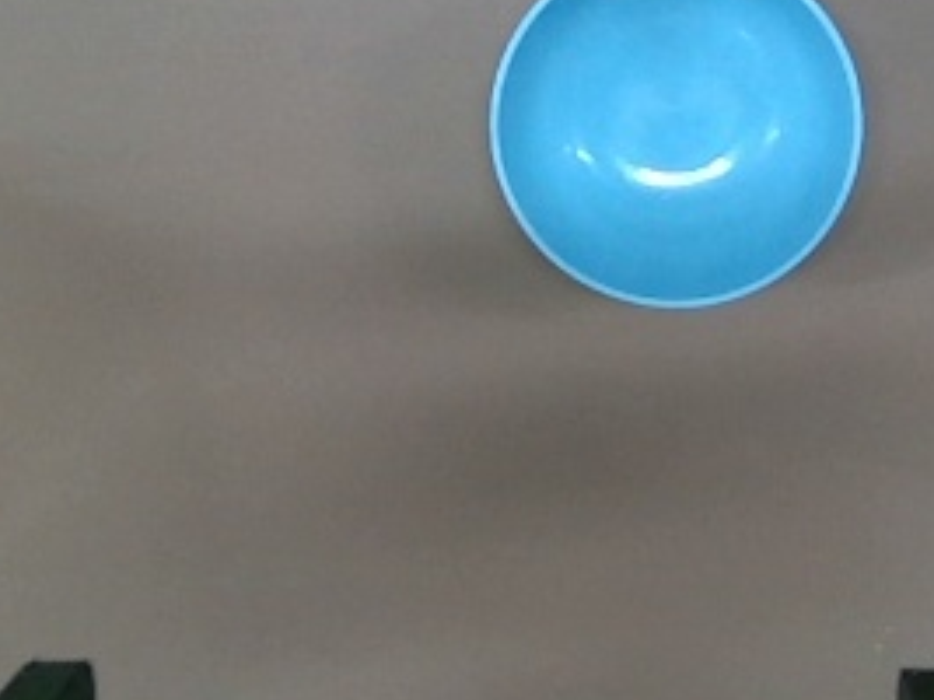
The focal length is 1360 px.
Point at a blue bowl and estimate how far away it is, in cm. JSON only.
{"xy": [673, 99], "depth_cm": 52.7}
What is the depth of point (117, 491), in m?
0.586
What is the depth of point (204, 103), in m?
0.551
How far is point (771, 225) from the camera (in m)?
0.515
